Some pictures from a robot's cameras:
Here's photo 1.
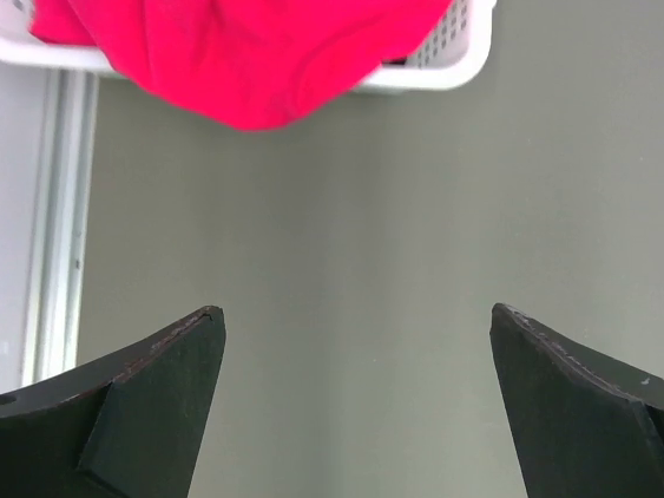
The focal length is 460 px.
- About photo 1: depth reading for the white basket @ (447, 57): 13.4 inches.
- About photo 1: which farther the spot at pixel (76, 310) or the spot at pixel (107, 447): The spot at pixel (76, 310).
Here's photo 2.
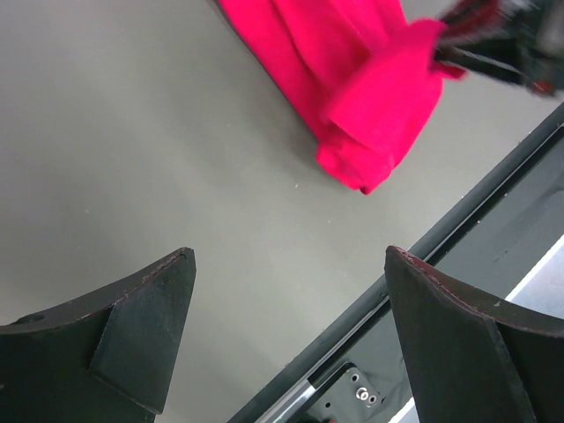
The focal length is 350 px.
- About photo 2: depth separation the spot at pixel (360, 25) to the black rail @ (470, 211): 4.5 inches.
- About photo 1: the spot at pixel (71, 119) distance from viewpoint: 16.0 inches.
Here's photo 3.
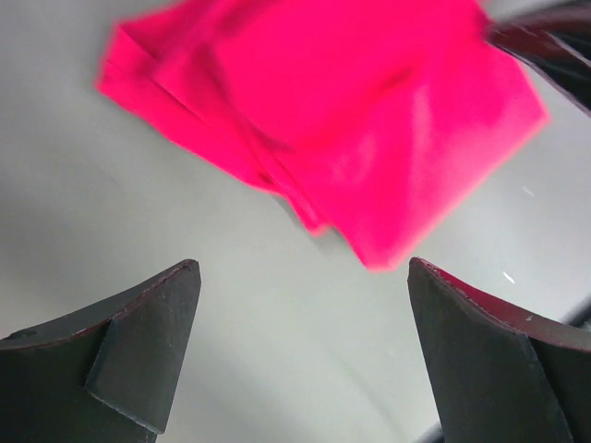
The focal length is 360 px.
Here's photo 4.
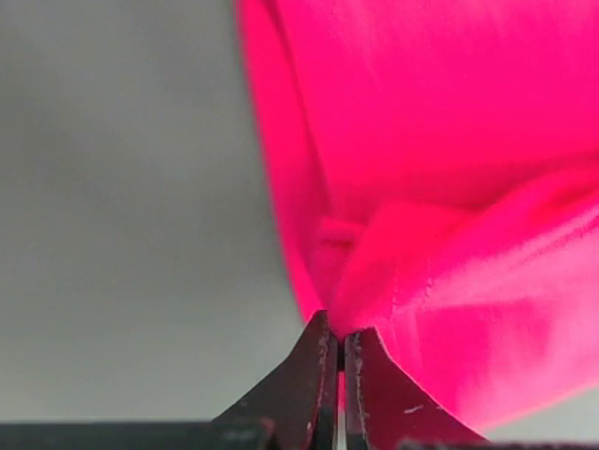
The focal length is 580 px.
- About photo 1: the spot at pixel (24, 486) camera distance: 2.5 inches.
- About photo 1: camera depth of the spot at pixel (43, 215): 15.9 inches.
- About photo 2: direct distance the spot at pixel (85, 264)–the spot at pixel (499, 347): 11.5 inches.
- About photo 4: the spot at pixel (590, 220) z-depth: 6.5 inches.
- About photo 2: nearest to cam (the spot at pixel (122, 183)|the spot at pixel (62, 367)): The spot at pixel (62, 367).
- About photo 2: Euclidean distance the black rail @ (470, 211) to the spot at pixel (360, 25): 10.1 inches.
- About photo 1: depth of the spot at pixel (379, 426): 15.3 inches.
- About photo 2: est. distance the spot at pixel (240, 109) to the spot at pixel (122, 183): 4.6 inches.
